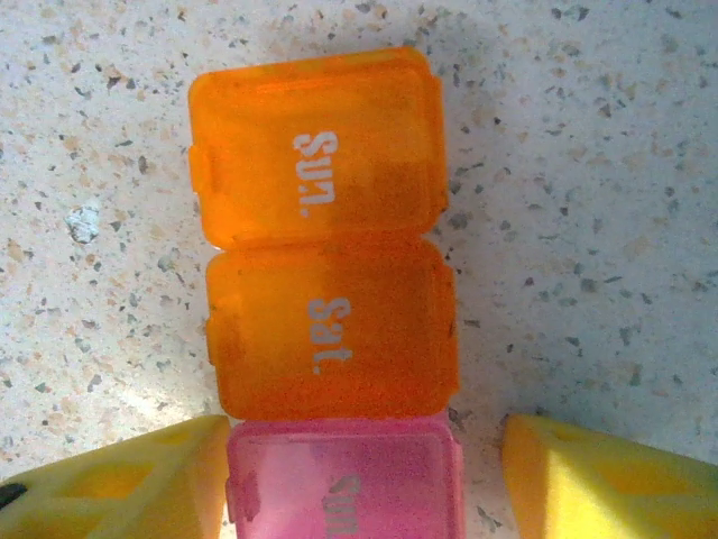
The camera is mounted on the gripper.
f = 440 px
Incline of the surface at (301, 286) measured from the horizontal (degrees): 2 degrees
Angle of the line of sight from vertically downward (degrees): 8 degrees
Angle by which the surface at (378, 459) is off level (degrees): 4 degrees
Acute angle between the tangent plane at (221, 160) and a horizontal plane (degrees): 4 degrees
